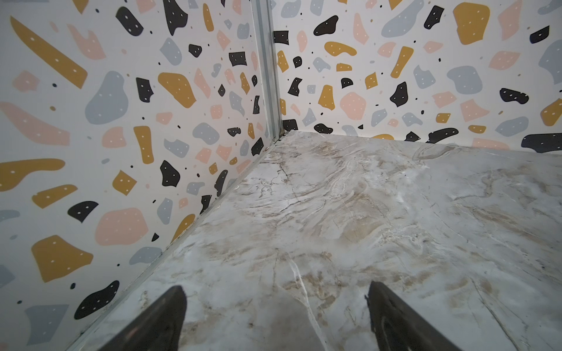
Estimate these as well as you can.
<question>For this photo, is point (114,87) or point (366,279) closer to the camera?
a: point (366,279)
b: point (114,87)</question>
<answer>a</answer>
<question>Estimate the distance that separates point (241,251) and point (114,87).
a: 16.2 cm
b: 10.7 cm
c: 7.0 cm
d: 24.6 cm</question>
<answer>d</answer>
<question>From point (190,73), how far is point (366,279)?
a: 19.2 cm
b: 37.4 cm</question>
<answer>b</answer>
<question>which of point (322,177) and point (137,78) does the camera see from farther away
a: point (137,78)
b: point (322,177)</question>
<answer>b</answer>
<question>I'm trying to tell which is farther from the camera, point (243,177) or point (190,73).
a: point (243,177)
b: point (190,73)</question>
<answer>a</answer>
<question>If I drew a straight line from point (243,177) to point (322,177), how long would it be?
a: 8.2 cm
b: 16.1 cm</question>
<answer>b</answer>
